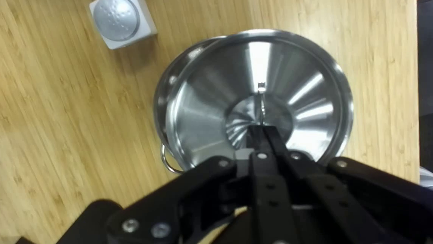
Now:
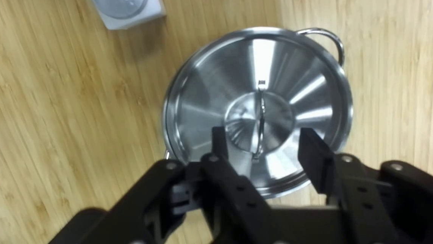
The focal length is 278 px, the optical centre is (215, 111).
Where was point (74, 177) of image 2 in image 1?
[85, 173]
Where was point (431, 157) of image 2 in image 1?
[394, 144]
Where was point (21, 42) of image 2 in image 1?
[39, 60]
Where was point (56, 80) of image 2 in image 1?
[68, 90]
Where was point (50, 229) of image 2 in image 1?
[67, 220]
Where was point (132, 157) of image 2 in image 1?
[134, 154]
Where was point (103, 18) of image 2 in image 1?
[105, 40]
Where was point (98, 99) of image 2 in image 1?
[104, 105]
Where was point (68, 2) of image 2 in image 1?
[77, 26]
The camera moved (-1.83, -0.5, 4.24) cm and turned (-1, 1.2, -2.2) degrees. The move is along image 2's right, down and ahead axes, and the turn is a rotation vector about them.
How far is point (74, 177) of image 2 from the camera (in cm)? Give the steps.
Same point in image 1: (85, 173)
Lens distortion: small
Corrected for the turn = (85, 173) rotated by (1, -1.2, 2.2) degrees = (76, 163)
Shift in y = 163 - 177 = -14 px
Pixels from centre = 163 - 111 = 52 px
Depth = (focal length * move down - pixels from centre * move ahead) / shift = (278 * (-0.5) - 52 * 4.24) / (-14) = (-139 - 220.48) / (-14) = -359.48 / (-14) = 25.7 cm
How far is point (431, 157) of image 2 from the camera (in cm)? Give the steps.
Same point in image 1: (394, 144)
Lens distortion: small
Corrected for the turn = (394, 144) rotated by (1, -1.2, 2.2) degrees = (384, 145)
Shift in x = 384 - 431 = -47 px
Pixels from centre = 384 - 215 = 169 px
Depth = (focal length * move right - pixels from centre * move ahead) / shift = (278 * (-1.83) - 169 * 4.24) / (-47) = (-508.74 - 716.56) / (-47) = -1225.3 / (-47) = 26.1 cm
